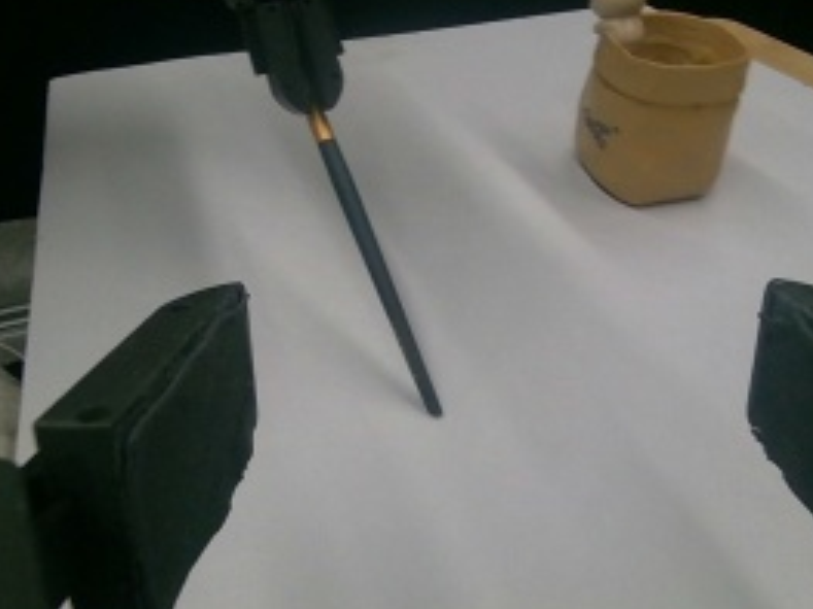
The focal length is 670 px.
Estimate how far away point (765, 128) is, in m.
0.426
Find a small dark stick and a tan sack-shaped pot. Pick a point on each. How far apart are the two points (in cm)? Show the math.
Small dark stick: pixel (415, 360), depth ~ 24.4 cm
Tan sack-shaped pot: pixel (666, 81), depth ~ 30.6 cm
Offset in the image plane ~ 16.3 cm
Depth offset = 30.6 - 24.4 = 6.2 cm
Straight-line distance = sqrt(offset in the image plane**2 + depth offset**2) = sqrt(16.3**2 + 6.2**2) = 17.4 cm
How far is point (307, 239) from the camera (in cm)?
32.3
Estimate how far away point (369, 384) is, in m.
0.252
